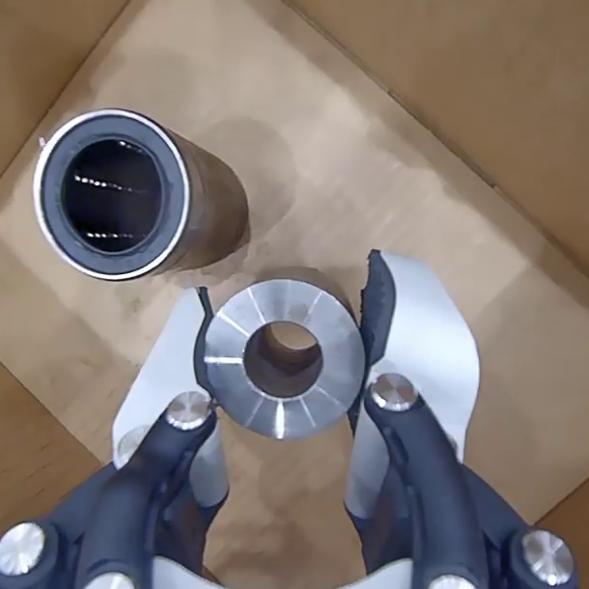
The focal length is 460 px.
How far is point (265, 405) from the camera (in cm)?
10.1
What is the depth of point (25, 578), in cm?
6.6
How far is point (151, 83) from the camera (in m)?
0.201
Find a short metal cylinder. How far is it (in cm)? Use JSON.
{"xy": [130, 199], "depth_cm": 16.8}
